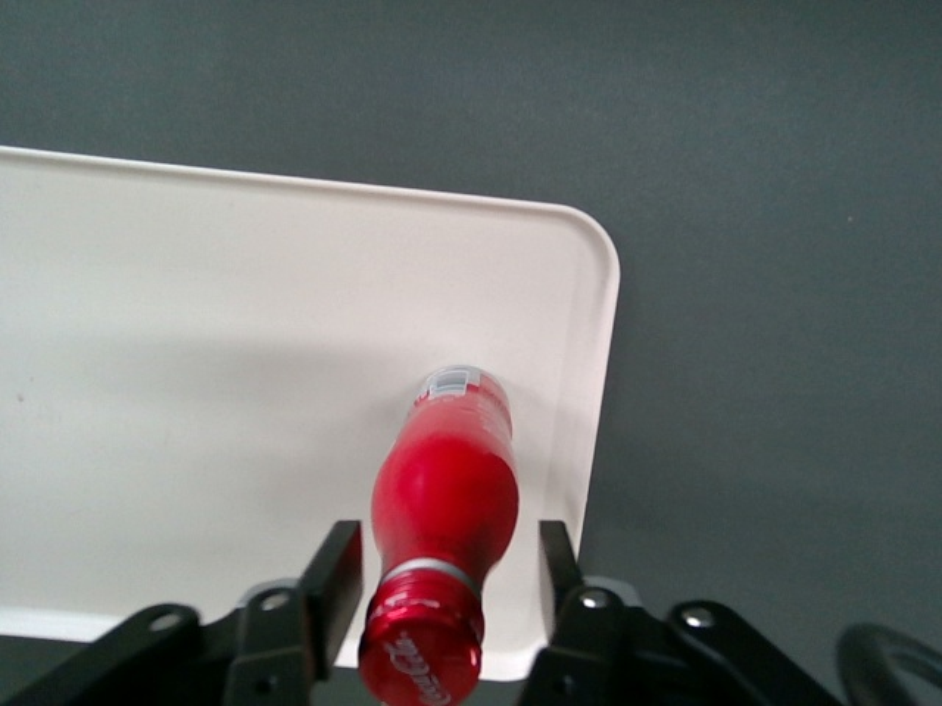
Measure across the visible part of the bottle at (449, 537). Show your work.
Actual size ≈ 3.9 cm
Edge pixels: (373, 531), (510, 543)
Size in the image = √((510 − 373)² + (543 − 531)²) = 138 px
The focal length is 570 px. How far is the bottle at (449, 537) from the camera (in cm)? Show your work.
Depth = focal length × actual size ÷ size in the image = 570 × 3.9 ÷ 138 = 16.1 cm
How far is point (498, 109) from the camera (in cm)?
27.7
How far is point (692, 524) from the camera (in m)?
0.318
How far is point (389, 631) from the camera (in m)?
0.116
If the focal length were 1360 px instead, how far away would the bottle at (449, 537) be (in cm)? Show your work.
Depth = focal length × actual size ÷ size in the image = 1360 × 3.9 ÷ 138 = 38.4 cm
